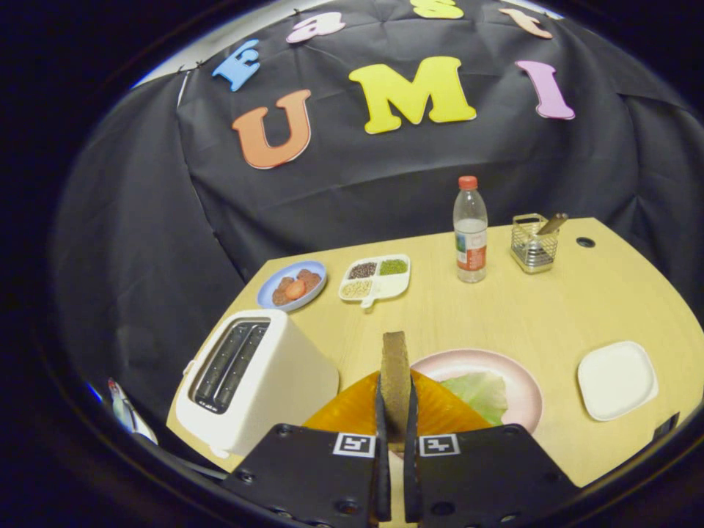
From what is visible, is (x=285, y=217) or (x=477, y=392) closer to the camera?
(x=477, y=392)

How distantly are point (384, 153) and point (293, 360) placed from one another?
0.704m

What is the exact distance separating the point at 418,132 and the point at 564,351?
762 millimetres

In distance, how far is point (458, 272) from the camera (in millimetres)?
454

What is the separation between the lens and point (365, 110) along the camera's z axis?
606mm

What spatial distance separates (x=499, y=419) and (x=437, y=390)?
187 mm

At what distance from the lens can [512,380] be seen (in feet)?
0.712

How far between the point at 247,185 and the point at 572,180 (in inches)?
47.30

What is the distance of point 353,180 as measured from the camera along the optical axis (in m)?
0.738

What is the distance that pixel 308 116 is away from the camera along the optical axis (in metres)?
0.639

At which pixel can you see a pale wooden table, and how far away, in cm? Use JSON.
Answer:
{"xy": [516, 315], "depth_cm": 32.5}

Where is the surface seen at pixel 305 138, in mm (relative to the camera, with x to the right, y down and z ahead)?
(-185, -481, 684)

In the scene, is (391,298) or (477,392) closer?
(477,392)

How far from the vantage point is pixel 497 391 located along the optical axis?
0.213m

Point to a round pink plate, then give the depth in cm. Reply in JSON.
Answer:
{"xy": [516, 370], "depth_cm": 22.1}

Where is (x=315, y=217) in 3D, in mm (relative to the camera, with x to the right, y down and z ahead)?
(-134, -187, 821)

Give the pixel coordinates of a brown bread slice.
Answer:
(394, 374)

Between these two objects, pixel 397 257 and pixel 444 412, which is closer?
pixel 444 412

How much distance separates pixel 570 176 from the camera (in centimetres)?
50.9

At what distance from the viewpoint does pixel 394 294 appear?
46.9 cm

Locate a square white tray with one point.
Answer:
(617, 380)
